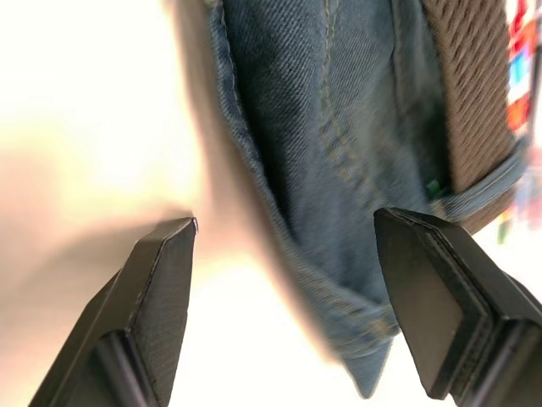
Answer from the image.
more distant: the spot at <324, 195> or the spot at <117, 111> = spot at <324, 195>
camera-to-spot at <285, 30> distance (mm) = 83
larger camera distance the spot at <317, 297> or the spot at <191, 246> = spot at <317, 297>
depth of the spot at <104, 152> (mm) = 85
